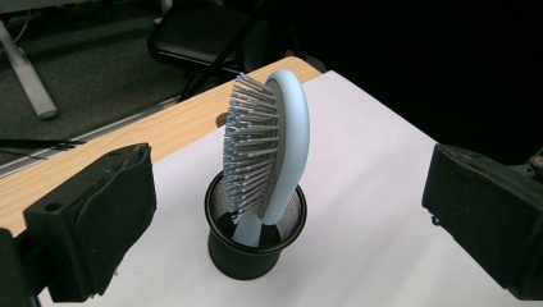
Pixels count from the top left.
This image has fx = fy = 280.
camera range to the brush seen at 282,128 (centimeters): 14
sensor-to-spot at 287,118 distance (centimeters): 14
estimated depth of the spot at 63,14 (centimeters): 161
distance camera to the spot at 24,23 (centimeters): 143
the spot at 112,99 distance from lens (centimeters): 128
